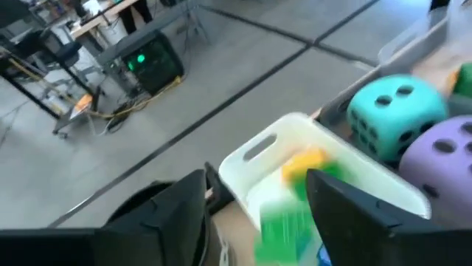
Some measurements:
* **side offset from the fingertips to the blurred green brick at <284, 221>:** Right by 0.044 m
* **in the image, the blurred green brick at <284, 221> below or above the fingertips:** Below
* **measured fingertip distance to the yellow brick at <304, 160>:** 0.229 m
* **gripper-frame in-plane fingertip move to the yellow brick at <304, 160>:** Right by 0.079 m / down by 0.087 m
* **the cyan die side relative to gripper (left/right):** Right
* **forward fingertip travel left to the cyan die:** 0.166 m
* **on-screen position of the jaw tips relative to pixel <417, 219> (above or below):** Above
